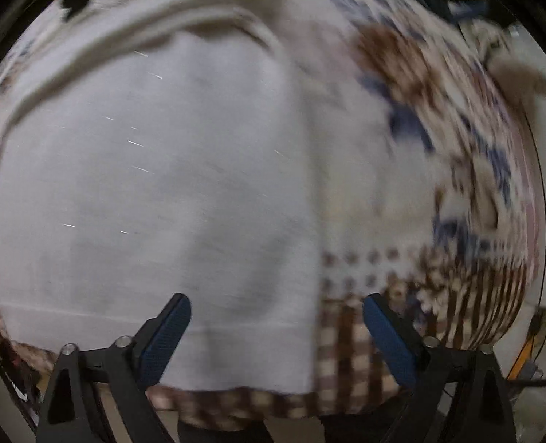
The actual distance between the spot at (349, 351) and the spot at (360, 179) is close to 18 centimetres.
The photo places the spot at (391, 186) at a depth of 21 centimetres.
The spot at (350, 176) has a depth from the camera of 22 centimetres.
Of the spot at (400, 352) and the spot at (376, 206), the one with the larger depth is the spot at (376, 206).
